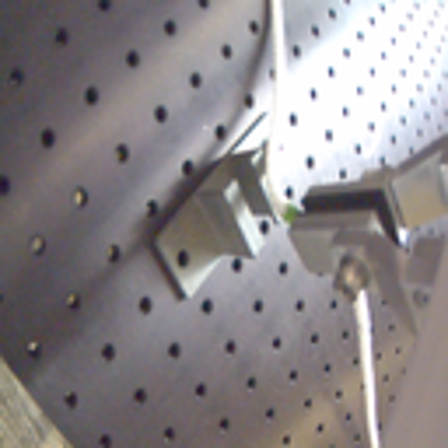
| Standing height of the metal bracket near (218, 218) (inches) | 1.1 |
